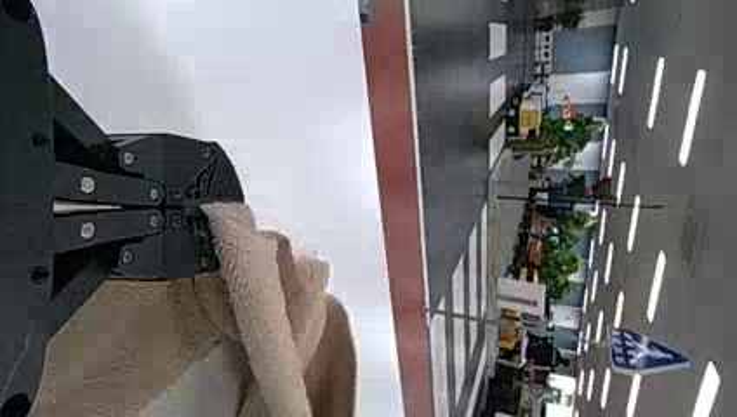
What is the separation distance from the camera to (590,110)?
44.349ft

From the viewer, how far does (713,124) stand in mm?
4330

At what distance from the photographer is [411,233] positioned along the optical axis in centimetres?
317.2

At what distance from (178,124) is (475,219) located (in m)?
5.803

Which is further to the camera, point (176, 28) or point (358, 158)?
point (358, 158)

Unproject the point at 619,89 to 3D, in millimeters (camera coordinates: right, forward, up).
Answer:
(7194, 10689, 3371)

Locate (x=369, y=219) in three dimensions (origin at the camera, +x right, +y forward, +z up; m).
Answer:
(0.001, 0.584, -0.020)

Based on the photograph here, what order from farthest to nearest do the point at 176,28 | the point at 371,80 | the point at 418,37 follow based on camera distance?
the point at 418,37, the point at 371,80, the point at 176,28

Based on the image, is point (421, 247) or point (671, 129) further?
point (671, 129)

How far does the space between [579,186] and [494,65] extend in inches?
98.90

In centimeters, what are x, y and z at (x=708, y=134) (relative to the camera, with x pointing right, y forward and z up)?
(405.1, 444.7, 86.3)

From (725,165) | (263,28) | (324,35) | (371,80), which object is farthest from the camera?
(725,165)

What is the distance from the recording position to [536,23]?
12.760m

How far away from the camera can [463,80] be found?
178.96 inches

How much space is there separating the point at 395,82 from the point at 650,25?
26.627ft

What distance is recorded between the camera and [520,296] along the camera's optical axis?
7.292 meters

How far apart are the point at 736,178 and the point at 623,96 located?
7927 millimetres

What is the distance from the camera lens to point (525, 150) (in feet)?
26.637

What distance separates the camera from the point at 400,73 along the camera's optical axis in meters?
2.752

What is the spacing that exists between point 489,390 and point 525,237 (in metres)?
5.016

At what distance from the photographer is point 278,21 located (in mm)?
378

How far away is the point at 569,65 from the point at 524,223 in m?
6.140

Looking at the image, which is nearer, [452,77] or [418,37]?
[418,37]
